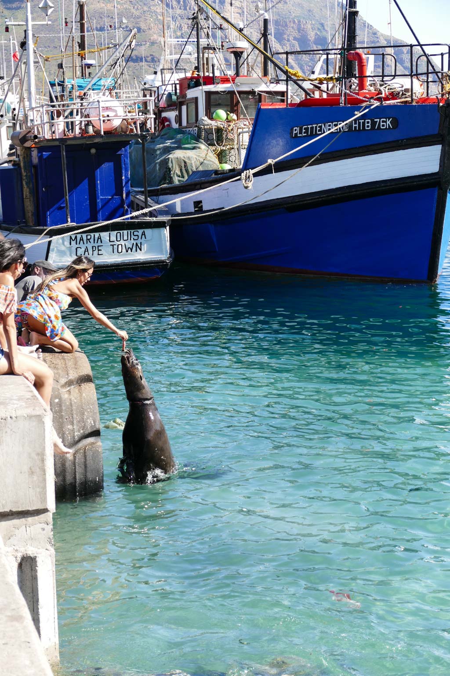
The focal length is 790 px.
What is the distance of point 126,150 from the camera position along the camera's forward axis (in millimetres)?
15078

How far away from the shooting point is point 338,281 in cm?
1512

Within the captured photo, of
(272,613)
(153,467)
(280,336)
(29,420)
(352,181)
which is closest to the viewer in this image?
(29,420)

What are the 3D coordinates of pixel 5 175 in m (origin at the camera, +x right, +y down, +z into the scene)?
(-4.64, -3.43, 16.70)

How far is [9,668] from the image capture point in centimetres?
231

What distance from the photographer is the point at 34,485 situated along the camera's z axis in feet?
11.5

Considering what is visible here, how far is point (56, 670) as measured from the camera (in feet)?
12.2

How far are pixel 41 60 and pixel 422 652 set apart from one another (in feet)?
46.1

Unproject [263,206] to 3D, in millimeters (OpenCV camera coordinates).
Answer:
(721, -2488, 14984)

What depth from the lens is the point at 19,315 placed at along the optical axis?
6.23 m

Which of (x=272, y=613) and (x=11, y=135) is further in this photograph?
(x=11, y=135)

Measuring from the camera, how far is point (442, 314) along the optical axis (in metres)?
12.4

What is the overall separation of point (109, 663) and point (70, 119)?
1062 centimetres

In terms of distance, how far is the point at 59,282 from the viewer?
6.91 metres

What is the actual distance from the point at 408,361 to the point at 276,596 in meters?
5.67

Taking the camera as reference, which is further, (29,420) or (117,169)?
(117,169)

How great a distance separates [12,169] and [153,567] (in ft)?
42.6

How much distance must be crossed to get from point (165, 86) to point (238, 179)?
24.9 ft

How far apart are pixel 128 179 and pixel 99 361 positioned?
20.0ft

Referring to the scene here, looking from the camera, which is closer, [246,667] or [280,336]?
[246,667]

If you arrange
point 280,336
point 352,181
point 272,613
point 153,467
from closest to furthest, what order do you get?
point 272,613 < point 153,467 < point 280,336 < point 352,181

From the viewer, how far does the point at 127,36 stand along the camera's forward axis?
691 inches

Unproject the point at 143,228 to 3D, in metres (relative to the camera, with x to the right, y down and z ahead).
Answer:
(-1.45, -1.95, 14.08)
